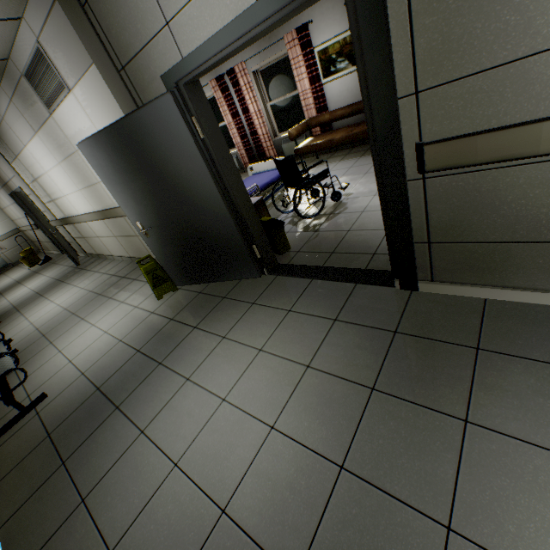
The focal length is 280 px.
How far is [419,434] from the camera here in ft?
4.90

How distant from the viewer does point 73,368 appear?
3.31 m

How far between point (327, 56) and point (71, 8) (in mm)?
5124

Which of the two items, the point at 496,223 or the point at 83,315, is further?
the point at 83,315

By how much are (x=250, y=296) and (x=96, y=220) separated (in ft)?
13.7

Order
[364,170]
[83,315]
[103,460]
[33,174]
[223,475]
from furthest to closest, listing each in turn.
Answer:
1. [33,174]
2. [364,170]
3. [83,315]
4. [103,460]
5. [223,475]

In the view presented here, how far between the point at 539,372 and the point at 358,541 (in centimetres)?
130

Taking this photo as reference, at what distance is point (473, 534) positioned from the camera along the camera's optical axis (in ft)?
3.75

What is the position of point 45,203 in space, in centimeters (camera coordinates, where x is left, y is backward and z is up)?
(573, -685, 179)

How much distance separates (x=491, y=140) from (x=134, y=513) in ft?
9.73

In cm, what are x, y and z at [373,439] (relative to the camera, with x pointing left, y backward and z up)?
(-56, -155, -93)

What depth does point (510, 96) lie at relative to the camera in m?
1.33

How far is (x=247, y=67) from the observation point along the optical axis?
7043mm

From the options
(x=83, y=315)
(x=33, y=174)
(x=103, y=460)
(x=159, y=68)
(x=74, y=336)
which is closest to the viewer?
(x=103, y=460)

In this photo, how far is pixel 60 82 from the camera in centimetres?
326

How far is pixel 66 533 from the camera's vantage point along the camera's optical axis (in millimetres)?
1758

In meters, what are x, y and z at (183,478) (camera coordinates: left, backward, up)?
(0.59, -1.77, -1.31)

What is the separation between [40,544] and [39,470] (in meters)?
0.66

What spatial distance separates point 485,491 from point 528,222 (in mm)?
1435

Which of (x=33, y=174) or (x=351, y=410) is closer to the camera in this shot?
(x=351, y=410)

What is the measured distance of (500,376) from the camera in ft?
5.16

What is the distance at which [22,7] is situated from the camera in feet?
9.01

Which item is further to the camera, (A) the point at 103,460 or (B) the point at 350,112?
(B) the point at 350,112
